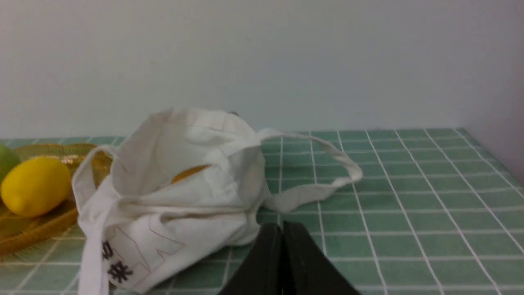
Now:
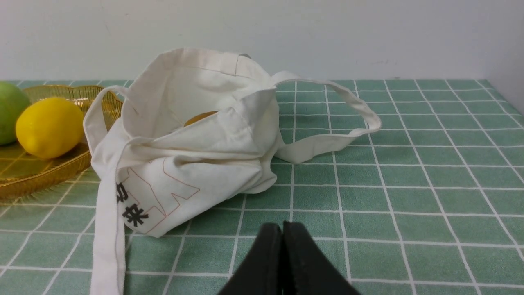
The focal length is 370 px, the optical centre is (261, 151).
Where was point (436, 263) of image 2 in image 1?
out of view
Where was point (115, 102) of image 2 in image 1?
[104, 159]
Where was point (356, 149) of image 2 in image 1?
[340, 197]
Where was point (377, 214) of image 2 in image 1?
[361, 261]
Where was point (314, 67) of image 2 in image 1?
[298, 119]
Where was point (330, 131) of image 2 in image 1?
[315, 180]
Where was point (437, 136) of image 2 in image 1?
[418, 183]
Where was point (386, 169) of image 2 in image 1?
[369, 216]
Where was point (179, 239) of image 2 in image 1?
[164, 294]
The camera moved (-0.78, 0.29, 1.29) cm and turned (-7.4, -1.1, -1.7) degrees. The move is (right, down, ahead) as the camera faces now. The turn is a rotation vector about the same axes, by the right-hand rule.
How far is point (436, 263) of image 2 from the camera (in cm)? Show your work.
In image 1: out of view, so can't triangulate
Depth by eye: about 28.4 cm
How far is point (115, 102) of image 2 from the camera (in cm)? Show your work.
In image 1: (104, 159)
Lens distortion: small
Without the rotation = (104, 159) rotated by (7.4, 1.1, 1.7) degrees = (112, 107)
Parallax in y = 107 - 102 = 5 px, too small to triangulate
Depth by eye: about 46.0 cm
